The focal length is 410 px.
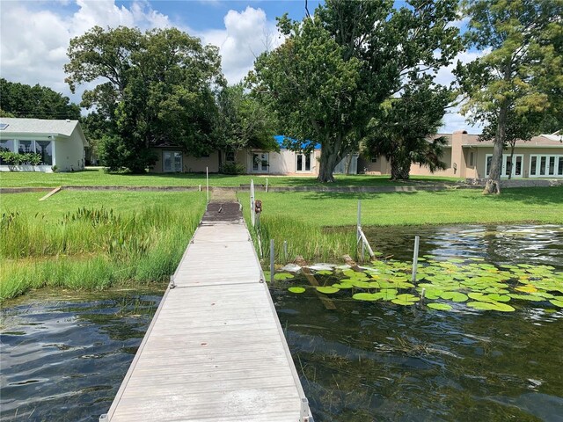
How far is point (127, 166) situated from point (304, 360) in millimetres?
31097

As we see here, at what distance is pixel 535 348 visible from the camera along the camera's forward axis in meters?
4.79

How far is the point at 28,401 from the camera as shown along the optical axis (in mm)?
3783

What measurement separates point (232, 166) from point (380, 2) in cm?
1734

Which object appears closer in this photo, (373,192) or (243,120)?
(373,192)

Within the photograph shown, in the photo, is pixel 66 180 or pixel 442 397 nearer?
pixel 442 397

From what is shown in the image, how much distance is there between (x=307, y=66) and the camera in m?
21.3

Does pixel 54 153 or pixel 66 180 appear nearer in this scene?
pixel 66 180

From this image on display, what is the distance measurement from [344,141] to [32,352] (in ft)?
81.8

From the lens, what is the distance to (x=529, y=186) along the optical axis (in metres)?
25.6

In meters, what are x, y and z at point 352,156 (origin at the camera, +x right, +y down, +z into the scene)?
(7.11, -5.43, 40.94)

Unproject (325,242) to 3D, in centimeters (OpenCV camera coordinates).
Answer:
(101, 71, 927)

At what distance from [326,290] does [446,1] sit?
23.3m

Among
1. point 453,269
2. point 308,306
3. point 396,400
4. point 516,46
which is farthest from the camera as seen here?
point 516,46

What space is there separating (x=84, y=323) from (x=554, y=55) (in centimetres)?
2261

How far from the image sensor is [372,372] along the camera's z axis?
4270 millimetres

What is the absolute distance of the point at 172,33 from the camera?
104 feet

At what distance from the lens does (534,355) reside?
4629 millimetres

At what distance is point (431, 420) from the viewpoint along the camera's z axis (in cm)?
353

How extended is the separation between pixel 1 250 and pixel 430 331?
821 centimetres

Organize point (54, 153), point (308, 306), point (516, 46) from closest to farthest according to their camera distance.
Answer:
point (308, 306) < point (516, 46) < point (54, 153)

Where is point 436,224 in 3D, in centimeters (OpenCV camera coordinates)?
(514, 45, 1350)

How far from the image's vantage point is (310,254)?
902cm
